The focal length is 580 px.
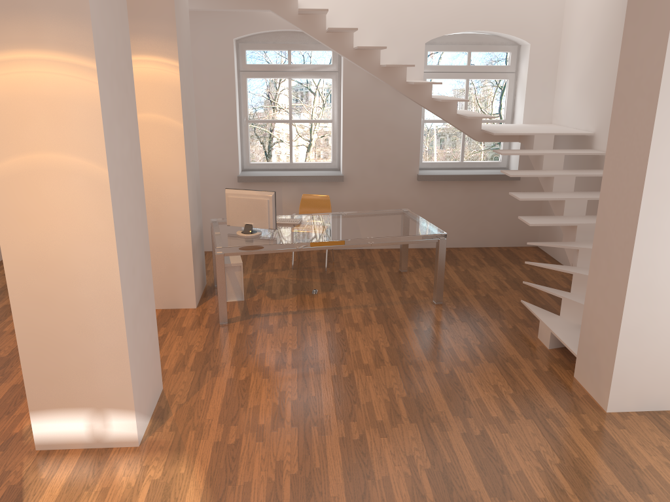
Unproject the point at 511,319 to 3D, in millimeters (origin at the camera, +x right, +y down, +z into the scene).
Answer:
(1690, 655, 5560)

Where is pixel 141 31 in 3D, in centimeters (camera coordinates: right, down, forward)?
(-166, -189, 499)

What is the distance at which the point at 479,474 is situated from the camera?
3.42m

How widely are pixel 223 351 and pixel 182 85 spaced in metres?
2.41

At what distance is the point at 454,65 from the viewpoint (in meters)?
7.42

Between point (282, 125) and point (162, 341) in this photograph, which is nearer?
point (162, 341)

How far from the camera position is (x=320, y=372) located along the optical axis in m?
4.57

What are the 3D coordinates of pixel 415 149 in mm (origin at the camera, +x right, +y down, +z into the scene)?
(1028, -1294, 7379)

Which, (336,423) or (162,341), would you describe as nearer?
(336,423)

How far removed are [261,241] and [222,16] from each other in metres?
3.05

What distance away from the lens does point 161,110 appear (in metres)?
5.20

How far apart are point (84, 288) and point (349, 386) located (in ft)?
6.64

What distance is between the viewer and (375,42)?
6.96 m

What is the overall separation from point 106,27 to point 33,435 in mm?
2472

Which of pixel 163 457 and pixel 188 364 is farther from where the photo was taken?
pixel 188 364

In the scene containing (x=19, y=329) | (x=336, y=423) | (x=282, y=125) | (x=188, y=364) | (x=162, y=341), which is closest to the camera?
(x=19, y=329)

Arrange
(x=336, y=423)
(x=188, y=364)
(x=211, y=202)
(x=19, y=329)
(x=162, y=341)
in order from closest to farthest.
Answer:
1. (x=19, y=329)
2. (x=336, y=423)
3. (x=188, y=364)
4. (x=162, y=341)
5. (x=211, y=202)

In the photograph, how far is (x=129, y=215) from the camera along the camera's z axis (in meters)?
3.52

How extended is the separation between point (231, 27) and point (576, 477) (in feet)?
19.2

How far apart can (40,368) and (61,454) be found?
1.87 feet

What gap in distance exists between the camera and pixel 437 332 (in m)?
5.27

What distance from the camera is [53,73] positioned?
9.75ft

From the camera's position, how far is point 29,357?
11.3 ft
